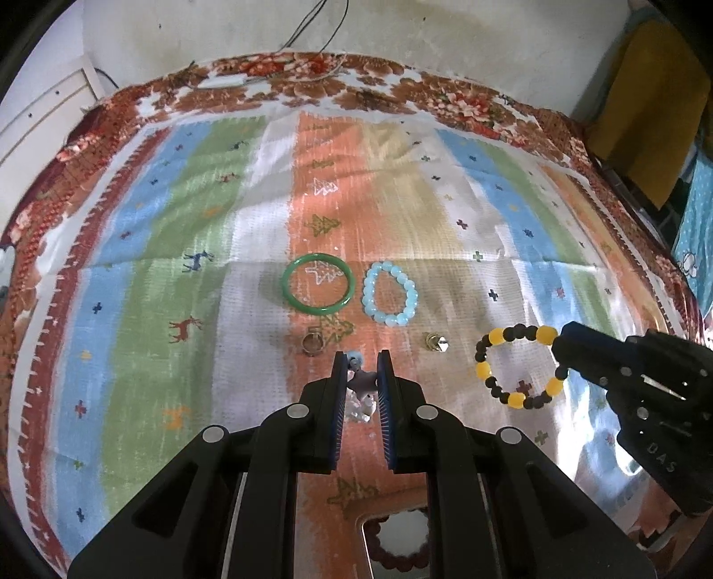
<question>Do you think the striped cloth @ (156, 312) or the spot at (323, 97) is closer to the camera?</question>
<answer>The nearer one is the striped cloth @ (156, 312).</answer>
<question>Camera-to-spot @ (435, 342) range? I need it in inches.</question>
<answer>10.2 inches.</answer>
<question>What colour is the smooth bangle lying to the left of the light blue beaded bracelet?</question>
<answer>Green</answer>
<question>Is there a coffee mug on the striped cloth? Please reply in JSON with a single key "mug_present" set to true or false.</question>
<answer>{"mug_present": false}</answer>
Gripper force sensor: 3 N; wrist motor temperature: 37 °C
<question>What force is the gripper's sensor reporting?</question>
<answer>The gripper force sensor is reporting 3 N.</answer>
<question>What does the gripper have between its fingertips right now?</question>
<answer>It is holding a small shiny item with a clear, sparkly part.</answer>
